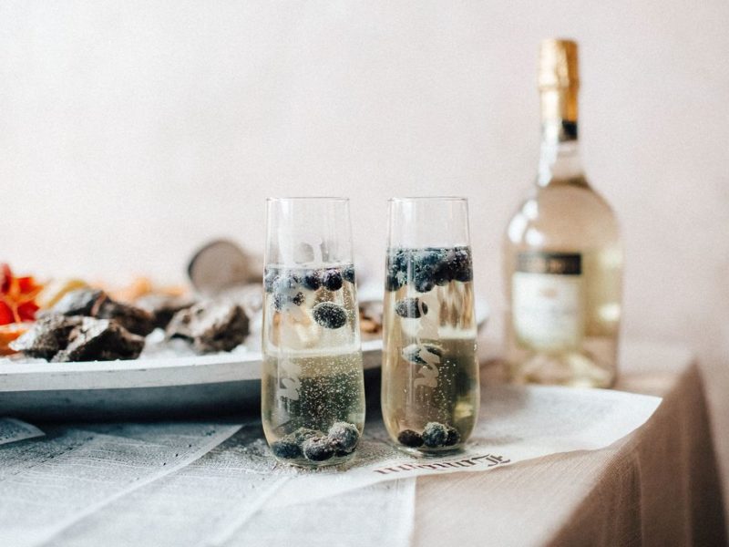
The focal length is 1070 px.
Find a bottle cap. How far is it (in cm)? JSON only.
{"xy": [559, 83], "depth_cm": 86.1}
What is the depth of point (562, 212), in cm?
89.8
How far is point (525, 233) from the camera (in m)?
0.906
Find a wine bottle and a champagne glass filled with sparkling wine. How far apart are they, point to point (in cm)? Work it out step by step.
Wine bottle: pixel (561, 252), depth: about 85.8 cm
Champagne glass filled with sparkling wine: pixel (311, 335), depth: about 69.8 cm
Offset across the image: about 20.1 cm
Depth offset = 85.8 - 69.8 = 16.0 cm
Total distance = sqrt(offset across the image^2 + depth offset^2) = sqrt(20.1^2 + 16.0^2) = 25.7 cm
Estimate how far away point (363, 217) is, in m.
1.174
